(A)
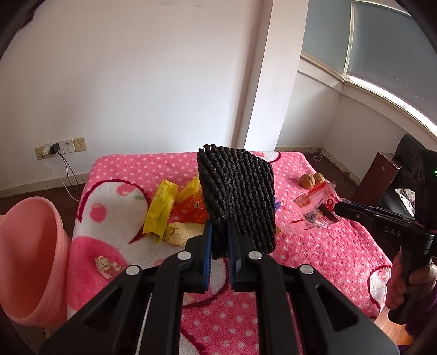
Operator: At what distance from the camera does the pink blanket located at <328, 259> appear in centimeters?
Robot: It's about 19.5 centimeters away.
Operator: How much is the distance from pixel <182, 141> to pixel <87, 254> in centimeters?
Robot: approx 90.7 centimeters
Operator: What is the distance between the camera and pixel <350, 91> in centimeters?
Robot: 115.3 centimeters or so.
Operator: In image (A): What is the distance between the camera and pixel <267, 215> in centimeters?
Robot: Looks like 14.1 centimeters.
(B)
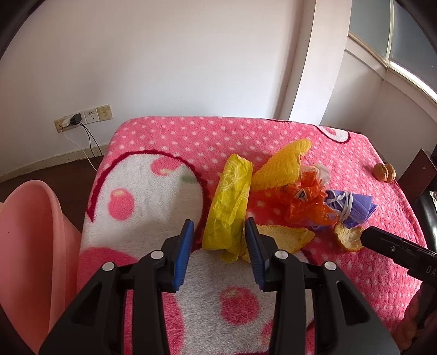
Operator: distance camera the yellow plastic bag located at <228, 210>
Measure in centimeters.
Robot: It's roughly 12.0 centimeters from the lens.
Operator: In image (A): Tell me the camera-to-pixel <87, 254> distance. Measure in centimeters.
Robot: 14.4 centimeters, roughly.
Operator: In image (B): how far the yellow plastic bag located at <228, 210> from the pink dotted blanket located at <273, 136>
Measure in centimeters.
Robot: roughly 15.8 centimeters
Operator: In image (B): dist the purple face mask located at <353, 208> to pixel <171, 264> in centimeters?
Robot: Estimated: 16.7 centimeters.
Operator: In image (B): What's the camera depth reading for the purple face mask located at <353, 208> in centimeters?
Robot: Roughly 12.7 centimeters.
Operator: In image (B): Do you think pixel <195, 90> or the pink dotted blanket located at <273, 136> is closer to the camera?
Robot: Pretty sure it's the pink dotted blanket located at <273, 136>.
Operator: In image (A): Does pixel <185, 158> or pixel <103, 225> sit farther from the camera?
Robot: The farther one is pixel <185, 158>.
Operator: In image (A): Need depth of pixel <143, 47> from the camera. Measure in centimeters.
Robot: About 56.0 centimeters from the camera.
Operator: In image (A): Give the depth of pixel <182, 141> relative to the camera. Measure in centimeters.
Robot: That's 98.8 centimeters.
